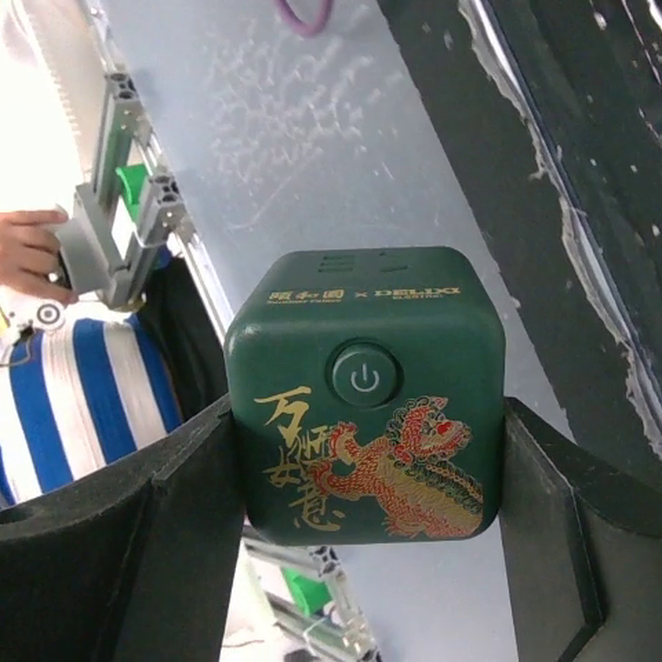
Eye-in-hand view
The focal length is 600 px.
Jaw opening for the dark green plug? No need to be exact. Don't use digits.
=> Five centimetres.
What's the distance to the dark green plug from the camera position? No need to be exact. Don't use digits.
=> Twelve centimetres.
